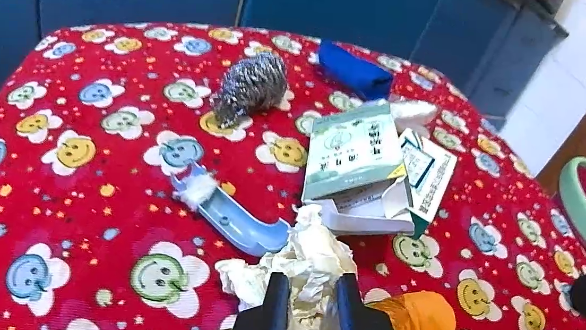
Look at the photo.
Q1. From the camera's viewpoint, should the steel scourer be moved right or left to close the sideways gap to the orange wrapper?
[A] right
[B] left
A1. [A] right

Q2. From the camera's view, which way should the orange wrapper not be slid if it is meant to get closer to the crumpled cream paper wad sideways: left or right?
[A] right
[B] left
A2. [A] right

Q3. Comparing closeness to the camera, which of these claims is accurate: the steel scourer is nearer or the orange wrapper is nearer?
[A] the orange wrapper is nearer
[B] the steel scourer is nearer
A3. [A] the orange wrapper is nearer

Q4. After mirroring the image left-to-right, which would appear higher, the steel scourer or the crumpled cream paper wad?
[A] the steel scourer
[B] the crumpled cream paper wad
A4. [A] the steel scourer

